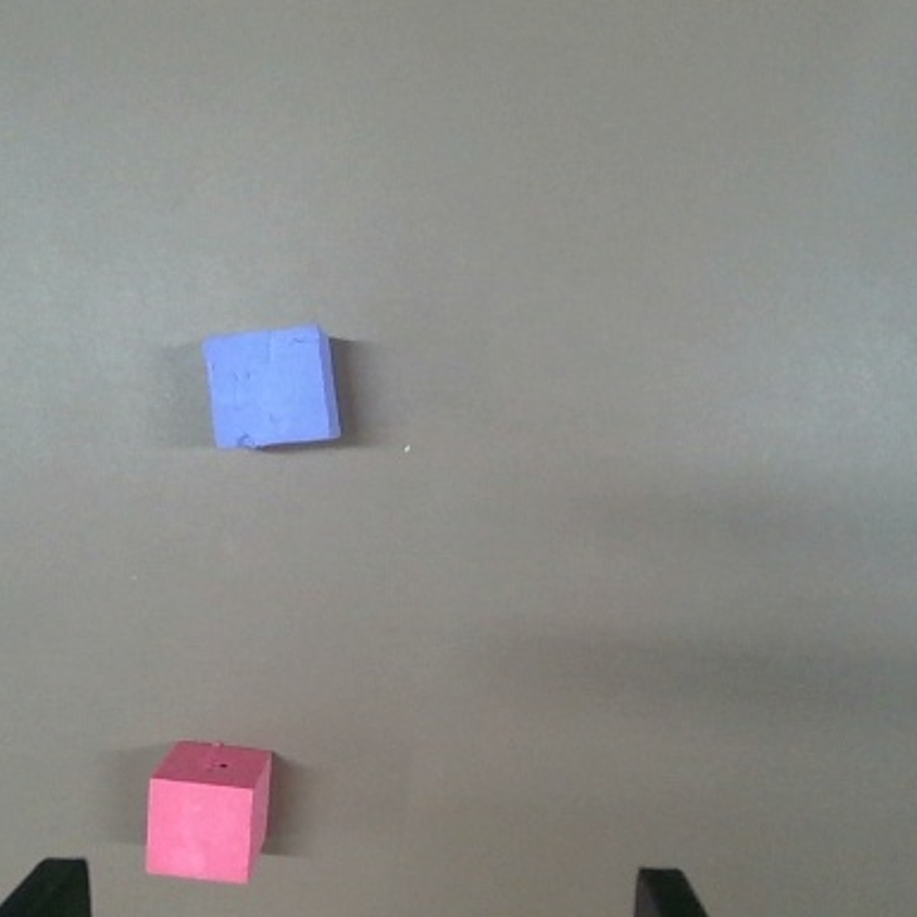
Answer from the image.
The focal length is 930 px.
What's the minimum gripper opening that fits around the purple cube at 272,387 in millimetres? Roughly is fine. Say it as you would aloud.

sixty-seven millimetres

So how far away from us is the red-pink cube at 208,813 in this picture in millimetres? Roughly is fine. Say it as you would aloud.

five hundred twenty-eight millimetres

